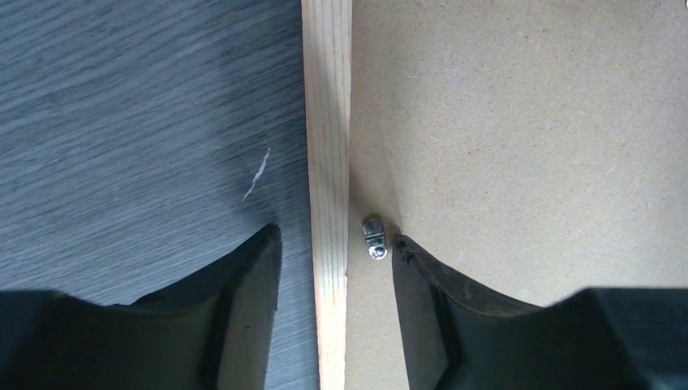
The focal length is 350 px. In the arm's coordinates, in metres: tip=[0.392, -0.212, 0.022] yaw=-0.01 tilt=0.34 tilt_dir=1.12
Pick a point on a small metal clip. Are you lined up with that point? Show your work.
Small metal clip: at (373, 227)
Where the gripper would land: (336, 238)
Gap right in the image ≈ 0.017 m
Gap up in the image ≈ 0.003 m
Image right, in the arm's axes = (cos(yaw), sin(yaw)) = (cos(-0.01), sin(-0.01)) = (1.000, -0.010)
Image up, in the arm's axes = (-sin(yaw), cos(yaw)) = (0.010, 1.000)
Move = gap right × image right + gap up × image up = 0.017 × (1.000, -0.010) + 0.003 × (0.010, 1.000) = (0.017, 0.003) m
Target = tip + move = (0.392, -0.212) + (0.017, 0.003) = (0.409, -0.209) m
Length of the move = √(0.017² + 0.003²) = 0.017 m
Lined up (within 0.02 m)? 0.017 < 0.02, so yes
